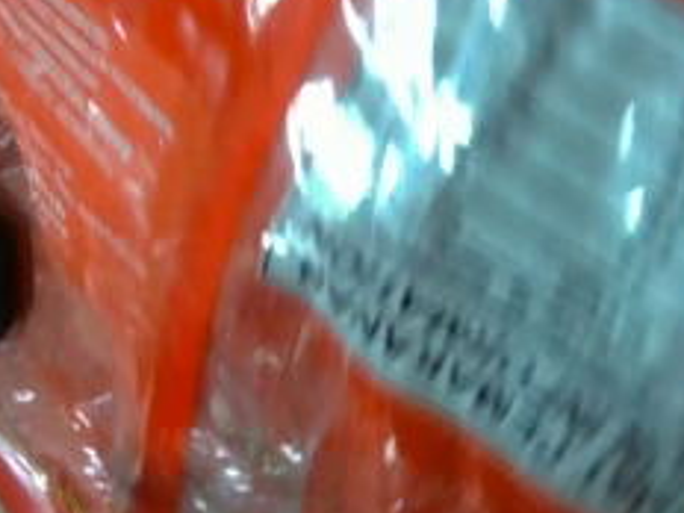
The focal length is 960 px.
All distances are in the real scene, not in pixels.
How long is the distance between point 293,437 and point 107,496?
3.1 cm

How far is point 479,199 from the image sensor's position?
74mm

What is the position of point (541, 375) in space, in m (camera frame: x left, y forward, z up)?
(-0.016, 0.078, -0.010)

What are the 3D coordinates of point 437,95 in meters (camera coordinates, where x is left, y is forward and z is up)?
(-0.007, 0.072, 0.012)

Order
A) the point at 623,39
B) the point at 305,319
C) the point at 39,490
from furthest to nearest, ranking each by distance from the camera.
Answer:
1. the point at 39,490
2. the point at 305,319
3. the point at 623,39

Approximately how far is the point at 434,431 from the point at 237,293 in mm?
22

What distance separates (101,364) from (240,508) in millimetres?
22

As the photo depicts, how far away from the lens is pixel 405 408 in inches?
3.32

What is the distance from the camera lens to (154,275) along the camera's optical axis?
95 millimetres

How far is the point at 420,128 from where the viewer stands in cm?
7.4

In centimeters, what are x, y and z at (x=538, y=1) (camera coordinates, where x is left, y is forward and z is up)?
(-1.4, 6.7, 1.8)

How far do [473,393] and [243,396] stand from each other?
25mm

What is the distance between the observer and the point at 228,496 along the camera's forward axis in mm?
100

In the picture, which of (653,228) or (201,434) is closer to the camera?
(653,228)

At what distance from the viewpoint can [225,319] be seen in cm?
9.2

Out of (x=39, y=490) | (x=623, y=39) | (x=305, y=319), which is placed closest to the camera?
(x=623, y=39)

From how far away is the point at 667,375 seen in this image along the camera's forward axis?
7.4 centimetres

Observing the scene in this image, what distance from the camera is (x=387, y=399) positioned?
0.278ft

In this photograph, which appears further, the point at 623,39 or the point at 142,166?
the point at 142,166

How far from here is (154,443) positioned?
0.104m

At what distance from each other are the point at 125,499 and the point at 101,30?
0.171ft

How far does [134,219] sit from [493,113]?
1.57 inches
